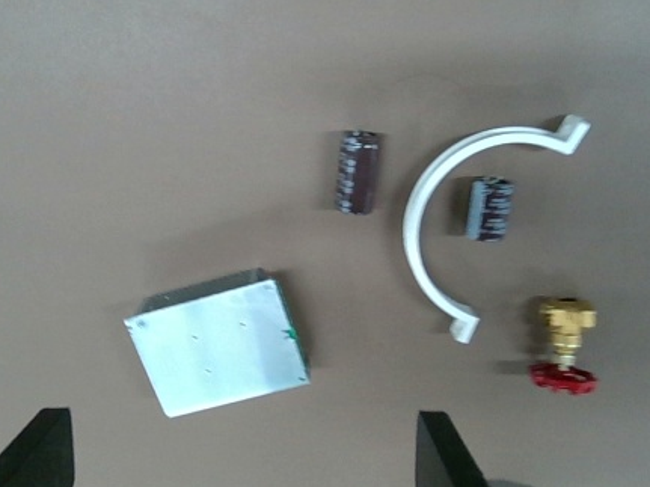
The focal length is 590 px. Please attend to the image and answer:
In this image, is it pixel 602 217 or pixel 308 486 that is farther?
pixel 308 486

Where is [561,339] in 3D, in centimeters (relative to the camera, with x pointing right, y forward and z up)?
(19.4, 49.8, -7.9)

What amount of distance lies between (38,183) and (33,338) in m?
0.147

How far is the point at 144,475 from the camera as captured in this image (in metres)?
0.568

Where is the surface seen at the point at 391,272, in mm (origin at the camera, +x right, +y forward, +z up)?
(55, 503, -24)

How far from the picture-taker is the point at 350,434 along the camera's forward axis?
55.6cm

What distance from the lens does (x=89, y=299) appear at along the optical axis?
504 mm

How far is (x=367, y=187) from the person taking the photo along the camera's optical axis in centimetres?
45.1

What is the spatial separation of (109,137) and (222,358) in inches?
7.98

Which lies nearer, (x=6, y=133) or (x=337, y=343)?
(x=6, y=133)

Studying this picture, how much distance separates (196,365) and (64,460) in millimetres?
347

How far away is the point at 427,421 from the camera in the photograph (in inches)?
5.92

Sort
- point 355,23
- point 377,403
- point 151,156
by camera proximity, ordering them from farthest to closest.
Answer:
1. point 377,403
2. point 151,156
3. point 355,23

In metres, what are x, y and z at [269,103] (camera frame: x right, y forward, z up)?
(-0.044, 0.453, 0.110)

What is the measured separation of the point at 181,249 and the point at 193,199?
46 millimetres

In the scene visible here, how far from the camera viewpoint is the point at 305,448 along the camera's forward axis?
0.560m

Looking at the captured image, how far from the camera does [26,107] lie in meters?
0.448

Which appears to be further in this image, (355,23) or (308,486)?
(308,486)

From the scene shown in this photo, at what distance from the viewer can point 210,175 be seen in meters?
0.471

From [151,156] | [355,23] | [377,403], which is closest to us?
[355,23]

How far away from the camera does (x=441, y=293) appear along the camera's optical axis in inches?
19.41

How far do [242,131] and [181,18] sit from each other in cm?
9.7

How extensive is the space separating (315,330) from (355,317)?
0.037 metres
